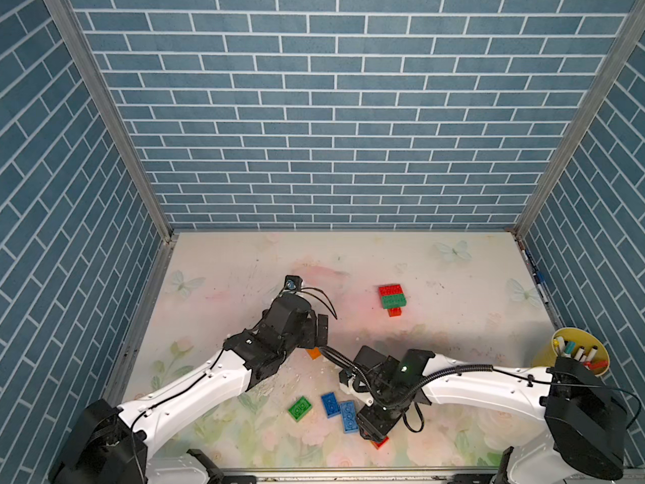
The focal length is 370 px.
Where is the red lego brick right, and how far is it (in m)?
(392, 290), 1.039 m
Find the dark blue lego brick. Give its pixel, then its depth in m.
(331, 405), 0.856 m
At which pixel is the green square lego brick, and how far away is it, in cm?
(298, 409), 85.2 cm
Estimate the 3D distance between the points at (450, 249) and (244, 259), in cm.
65.9
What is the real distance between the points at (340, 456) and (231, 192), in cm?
79.5
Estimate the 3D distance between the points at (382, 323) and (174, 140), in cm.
75.5
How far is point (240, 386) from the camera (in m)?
0.560
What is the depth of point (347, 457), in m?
0.803
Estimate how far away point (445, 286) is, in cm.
109.8
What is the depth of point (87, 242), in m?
0.863
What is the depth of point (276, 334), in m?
0.627
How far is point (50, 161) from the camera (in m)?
0.749
